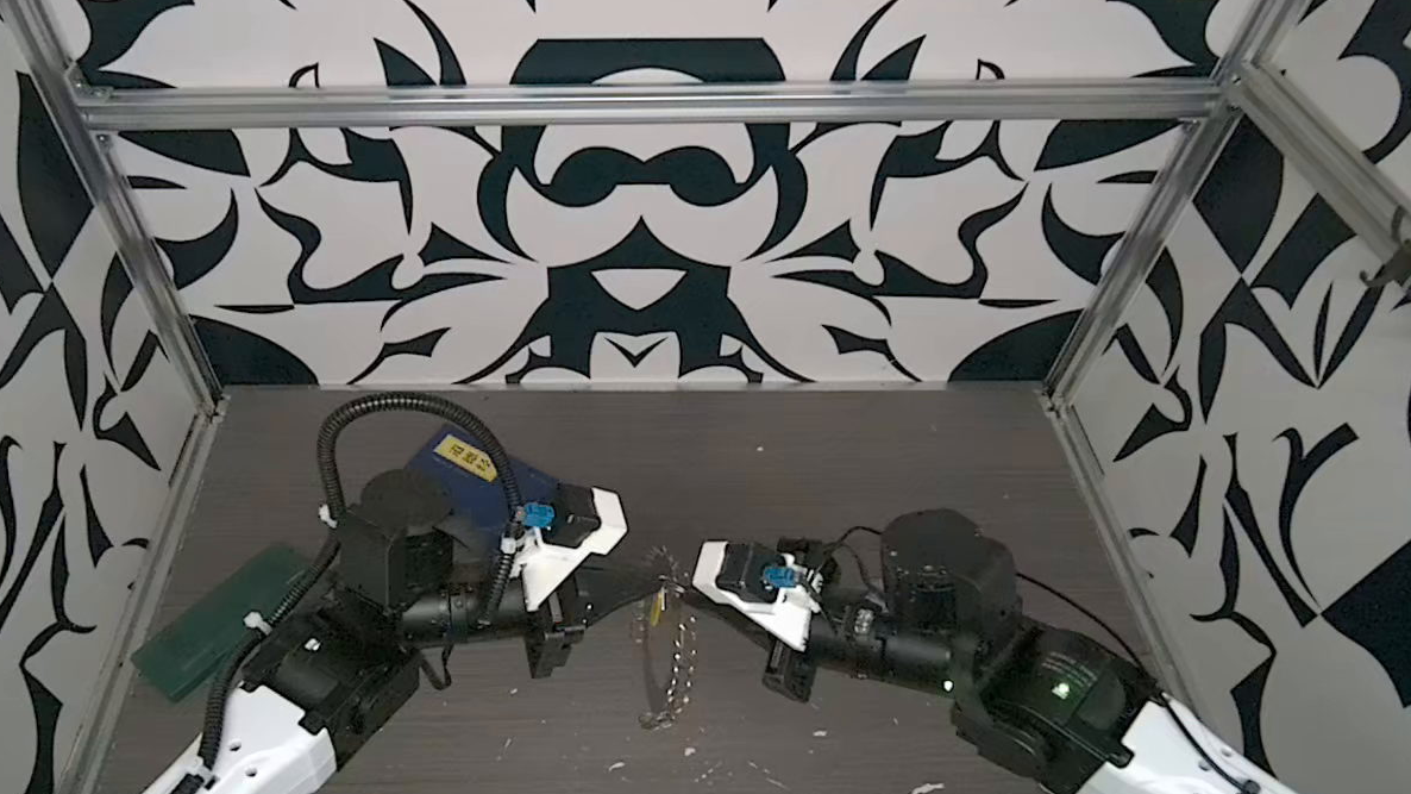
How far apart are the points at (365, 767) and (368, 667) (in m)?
0.42
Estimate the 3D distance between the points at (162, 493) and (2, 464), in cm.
31.8
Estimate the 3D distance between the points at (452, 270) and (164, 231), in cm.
34.2
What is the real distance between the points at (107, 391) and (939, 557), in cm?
94.2
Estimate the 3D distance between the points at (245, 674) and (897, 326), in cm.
96.6
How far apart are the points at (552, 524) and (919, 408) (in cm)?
86.3
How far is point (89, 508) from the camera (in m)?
1.00
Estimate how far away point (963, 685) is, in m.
0.52
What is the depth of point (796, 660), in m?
0.59
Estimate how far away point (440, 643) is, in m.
0.60
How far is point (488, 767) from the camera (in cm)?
90.2
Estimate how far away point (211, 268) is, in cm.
112.5
